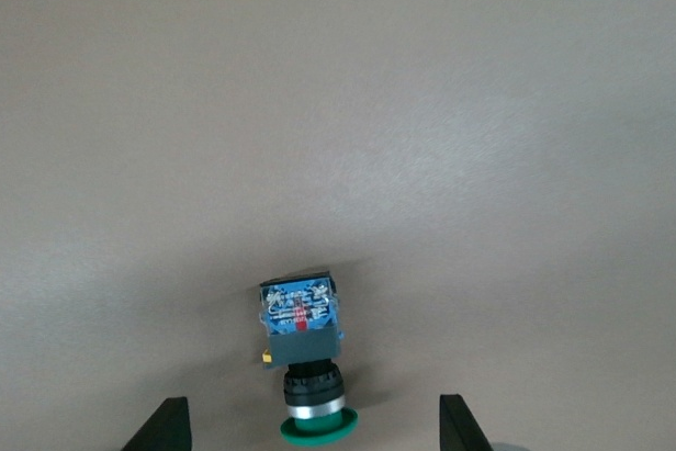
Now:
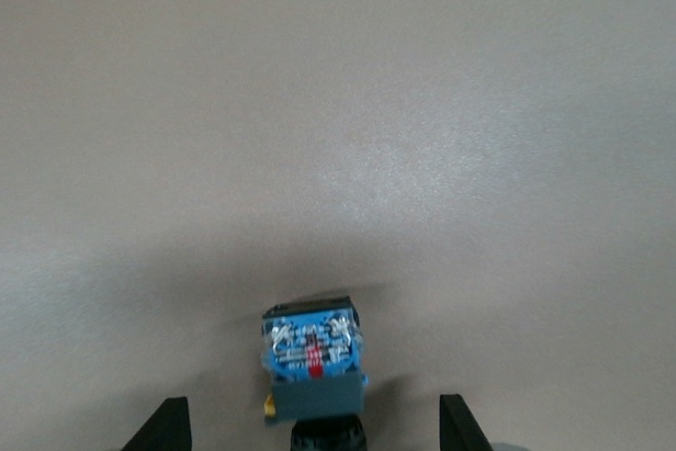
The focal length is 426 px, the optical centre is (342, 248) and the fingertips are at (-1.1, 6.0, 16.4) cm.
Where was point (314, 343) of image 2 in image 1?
[300, 304]
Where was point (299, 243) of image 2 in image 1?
[290, 228]
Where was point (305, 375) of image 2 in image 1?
[293, 329]
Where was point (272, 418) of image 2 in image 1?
[269, 364]
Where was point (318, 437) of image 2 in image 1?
[304, 377]
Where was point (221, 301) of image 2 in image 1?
[227, 276]
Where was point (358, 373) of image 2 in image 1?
[334, 328]
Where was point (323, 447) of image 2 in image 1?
[308, 385]
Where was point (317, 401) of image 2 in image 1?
[303, 349]
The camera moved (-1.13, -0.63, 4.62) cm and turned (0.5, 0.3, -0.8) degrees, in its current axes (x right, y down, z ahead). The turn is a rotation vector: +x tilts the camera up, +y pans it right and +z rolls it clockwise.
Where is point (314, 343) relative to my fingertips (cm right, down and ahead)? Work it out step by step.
In image 1: (300, 304)
Lens distortion: small
With the camera's turn undone = (300, 304) rotated by (-0.5, -0.3, 0.8) degrees = (297, 307)
Shift in y = 307 - 343 = -36 px
Pixels from centre = 307 - 248 = 59 px
Depth = (focal length * move down - pixels from centre * move ahead) / shift = (426 * (-0.63) - 59 * 4.62) / (-36) = (-268.38 - 272.58) / (-36) = -540.96 / (-36) = 15.0 cm
Right of the camera = (x - centre x) * depth / focal length = (314 - 342) * 15.0 / 426 = -1.0 cm
Down from the camera = (y - centre y) * depth / focal length = (343 - 248) * 15.0 / 426 = 3.3 cm
Offset = (right, down, depth) - fingertips = (-1.0, 3.3, 15.0) - (-1.1, 6.0, 16.4) = (0.1, -2.7, -1.4) cm
Would the fingertips close on that exact spot? no
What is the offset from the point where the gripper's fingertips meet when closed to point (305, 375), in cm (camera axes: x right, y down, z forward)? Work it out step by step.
In image 1: (293, 329)
Lens distortion: small
With the camera's turn undone = (293, 329) rotated by (-0.5, -0.3, 0.8) degrees = (289, 332)
Shift in y = 332 - 375 = -43 px
Pixels from centre = 332 - 248 = 84 px
Depth = (focal length * move down - pixels from centre * move ahead) / shift = (426 * (-0.63) - 84 * 4.62) / (-43) = (-268.38 - 388.08) / (-43) = -656.46 / (-43) = 15.3 cm
Right of the camera = (x - centre x) * depth / focal length = (305 - 342) * 15.3 / 426 = -1.3 cm
Down from the camera = (y - centre y) * depth / focal length = (375 - 248) * 15.3 / 426 = 4.6 cm
Offset = (right, down, depth) - fingertips = (-1.3, 4.6, 15.3) - (-1.1, 6.0, 16.4) = (-0.2, -1.4, -1.1) cm
Would the fingertips close on that exact spot? maybe
